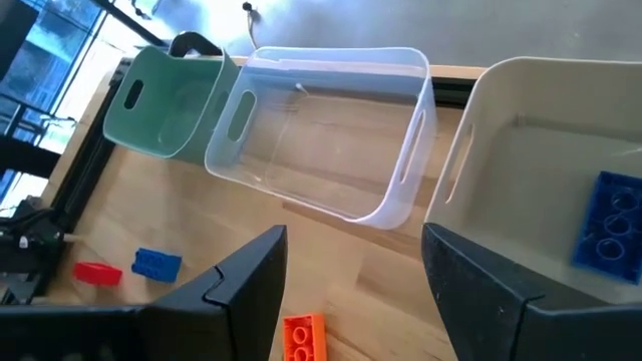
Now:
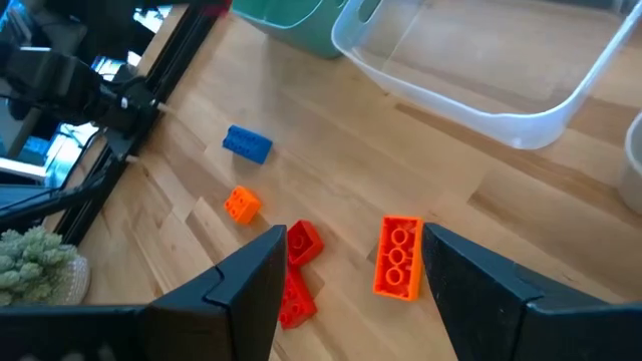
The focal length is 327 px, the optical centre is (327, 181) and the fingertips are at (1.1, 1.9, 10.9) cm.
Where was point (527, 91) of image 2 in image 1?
[379, 177]
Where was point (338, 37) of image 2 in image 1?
[212, 162]
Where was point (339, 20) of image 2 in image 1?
[210, 146]
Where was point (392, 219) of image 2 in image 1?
[291, 319]
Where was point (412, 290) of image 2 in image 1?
out of view
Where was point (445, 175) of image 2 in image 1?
[332, 264]
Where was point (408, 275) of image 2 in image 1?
out of view
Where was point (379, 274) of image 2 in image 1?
out of view
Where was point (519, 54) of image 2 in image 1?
[367, 146]
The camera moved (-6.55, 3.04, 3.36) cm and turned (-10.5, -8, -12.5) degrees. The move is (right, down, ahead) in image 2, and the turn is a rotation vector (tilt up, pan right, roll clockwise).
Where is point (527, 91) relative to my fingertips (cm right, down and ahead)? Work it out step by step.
In image 1: (379, 177)
Lens distortion: small
Without the rotation = (379, 177) rotated by (10.5, 8, 12.5) degrees = (435, 133)
Shift in x = 435 − 527 = -92 px
Pixels from centre = 435 − 327 = 108 px
Depth = (focal length × move right − pixels from centre × move ahead) ÷ shift = (327 × (-6.55) − 108 × 3.36) ÷ (-92) = (-2141.85 − 362.88) ÷ (-92) = -2504.73 ÷ (-92) = 27.2 cm
Right of the camera ≈ 16.8 cm
Down from the camera ≈ -7.6 cm
From the fingertips = (right, down, depth) − fingertips = (16.8, -7.6, 27.2) − (1.1, 1.9, 10.9) = (15.7, -9.5, 16.3) cm
If I closed now, would that point be between the fingertips? no
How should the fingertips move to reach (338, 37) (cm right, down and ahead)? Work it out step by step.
In image 1: (212, 162)
Lens distortion: small
Without the rotation = (212, 162) rotated by (10.5, 8, 12.5) degrees = (271, 83)
Shift in x = 271 − 338 = -67 px
Pixels from centre = 271 − 327 = -56 px
Depth = (focal length × move right − pixels from centre × move ahead) ÷ shift = (327 × (-6.55) − (-56) × 3.36) ÷ (-67) = (-2141.85 − (-188.16)) ÷ (-67) = -1953.69 ÷ (-67) = 29.2 cm
Right of the camera = (x − centre x) × depth ÷ focal length = (338 − 327) × 29.2 ÷ 327 = 1.0 cm
Down from the camera = (y − centre y) × depth ÷ focal length = (37 − 181) × 29.2 ÷ 327 = -12.9 cm
From the fingertips = (right, down, depth) − fingertips = (1.0, -12.9, 29.2) − (1.1, 1.9, 10.9) = (-0.1, -14.8, 18.3) cm
If I closed now, would that point be between the fingertips? no
